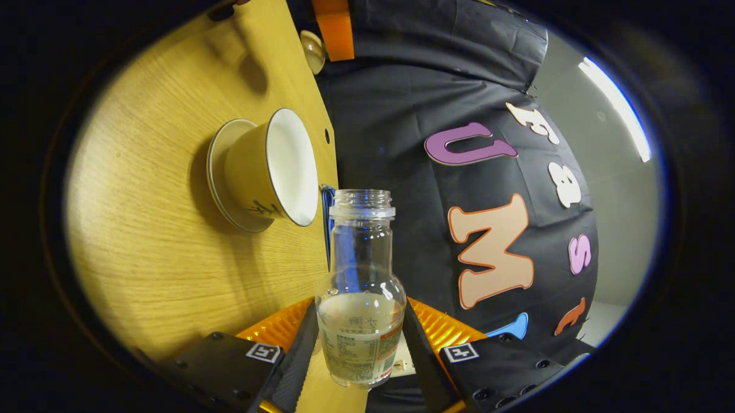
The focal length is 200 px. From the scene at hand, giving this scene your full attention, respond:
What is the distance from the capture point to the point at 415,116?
80.1 cm

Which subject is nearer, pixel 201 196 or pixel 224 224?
pixel 201 196

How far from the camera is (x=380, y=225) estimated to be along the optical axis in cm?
10.9

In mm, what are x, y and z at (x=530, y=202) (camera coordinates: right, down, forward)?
(638, -24, 582)

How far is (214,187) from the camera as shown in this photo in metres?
0.095

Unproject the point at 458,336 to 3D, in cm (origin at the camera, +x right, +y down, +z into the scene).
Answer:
(5.0, 7.8, 7.7)

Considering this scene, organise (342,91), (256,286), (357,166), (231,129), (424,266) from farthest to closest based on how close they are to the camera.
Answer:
(342,91) > (357,166) > (424,266) > (256,286) > (231,129)

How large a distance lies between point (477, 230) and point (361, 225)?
1.937ft

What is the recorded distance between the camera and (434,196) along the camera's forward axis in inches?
25.21

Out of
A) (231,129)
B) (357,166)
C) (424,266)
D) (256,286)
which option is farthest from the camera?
(357,166)

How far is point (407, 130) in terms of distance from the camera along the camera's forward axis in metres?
0.772

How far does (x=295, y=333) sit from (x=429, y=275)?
0.540 meters

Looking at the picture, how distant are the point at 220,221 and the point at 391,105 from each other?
92.8cm

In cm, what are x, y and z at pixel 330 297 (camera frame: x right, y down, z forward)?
(-2.2, 6.2, 10.6)

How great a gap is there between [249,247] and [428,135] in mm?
799

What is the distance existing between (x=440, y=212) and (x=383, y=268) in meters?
0.553

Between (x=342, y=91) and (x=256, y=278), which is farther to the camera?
(x=342, y=91)

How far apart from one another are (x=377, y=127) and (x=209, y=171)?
31.49 inches

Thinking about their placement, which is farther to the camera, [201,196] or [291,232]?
[291,232]

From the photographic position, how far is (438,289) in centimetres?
52.7

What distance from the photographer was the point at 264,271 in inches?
6.32

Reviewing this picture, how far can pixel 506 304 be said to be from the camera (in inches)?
18.33

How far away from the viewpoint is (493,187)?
61.9 centimetres
